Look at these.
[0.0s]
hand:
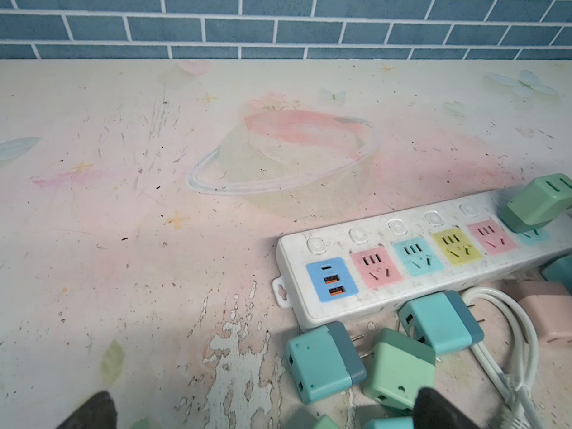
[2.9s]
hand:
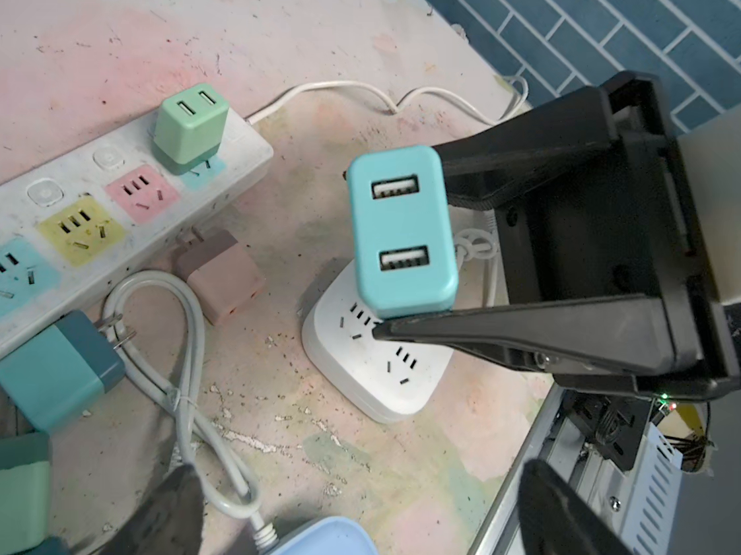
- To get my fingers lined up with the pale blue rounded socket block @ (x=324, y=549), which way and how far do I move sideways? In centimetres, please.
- Around 1.5 centimeters to the left.
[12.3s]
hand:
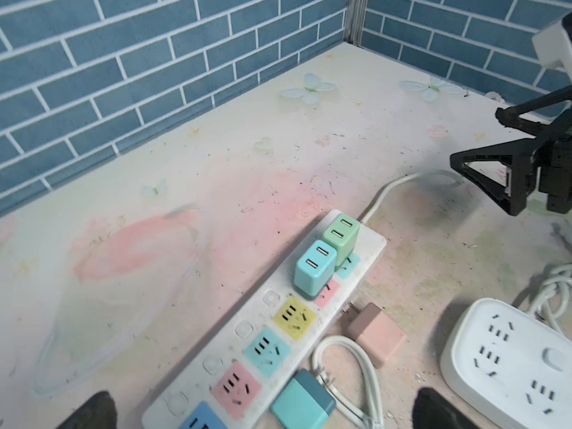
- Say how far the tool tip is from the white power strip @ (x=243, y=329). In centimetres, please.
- About 22.2 centimeters straight-line.
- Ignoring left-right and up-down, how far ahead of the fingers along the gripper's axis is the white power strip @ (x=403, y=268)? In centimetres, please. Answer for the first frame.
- Around 15.8 centimeters to go.
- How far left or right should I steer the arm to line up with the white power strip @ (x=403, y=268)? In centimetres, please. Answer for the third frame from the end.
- My estimate is 12.7 centimeters to the right.
